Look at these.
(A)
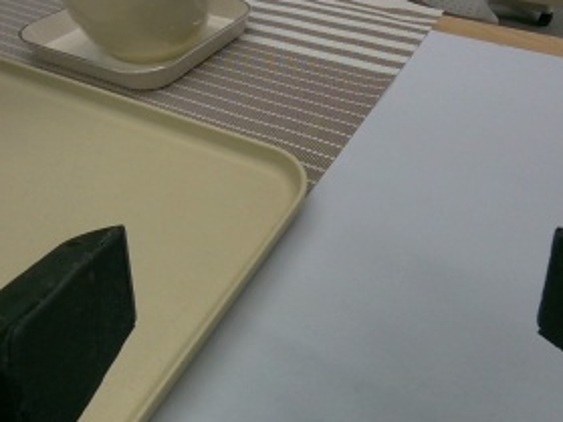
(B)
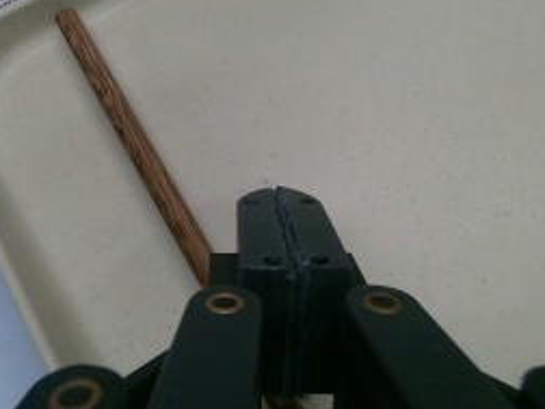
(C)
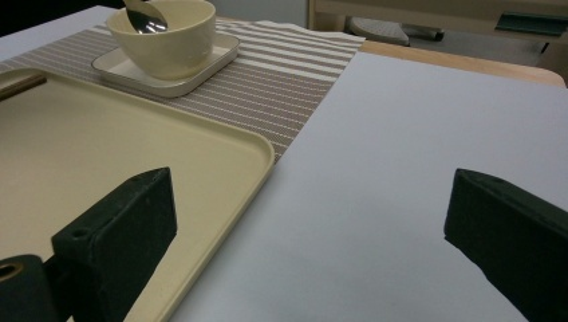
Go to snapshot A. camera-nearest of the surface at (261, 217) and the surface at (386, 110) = The surface at (261, 217)
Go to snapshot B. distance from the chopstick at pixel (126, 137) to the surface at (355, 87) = 2.6 inches
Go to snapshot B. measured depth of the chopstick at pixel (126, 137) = 5.0 inches
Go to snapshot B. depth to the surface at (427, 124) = 5.3 inches
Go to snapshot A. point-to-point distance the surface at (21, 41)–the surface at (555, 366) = 17.5 inches
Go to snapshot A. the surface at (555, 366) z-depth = 6.7 inches
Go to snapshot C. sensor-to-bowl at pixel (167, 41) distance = 11.7 inches
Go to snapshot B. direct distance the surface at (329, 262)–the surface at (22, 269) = 2.9 inches
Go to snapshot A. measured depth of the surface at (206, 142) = 10.5 inches
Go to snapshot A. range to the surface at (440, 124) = 11.3 inches
